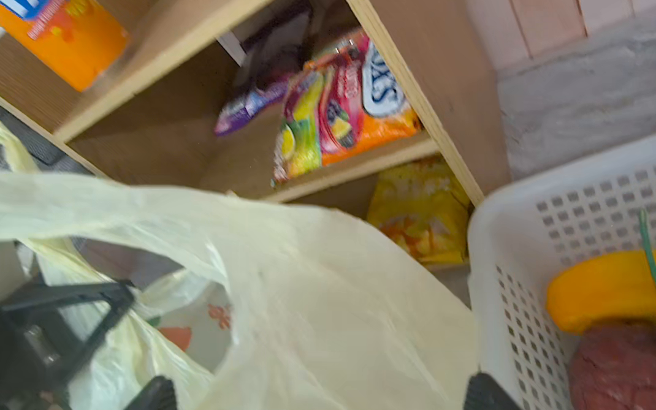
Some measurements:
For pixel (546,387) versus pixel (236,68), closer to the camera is pixel (546,387).
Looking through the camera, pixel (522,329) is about 292 mm away.
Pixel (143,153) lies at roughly 438 mm from the camera.
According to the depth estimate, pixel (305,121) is 350 mm from the camera.
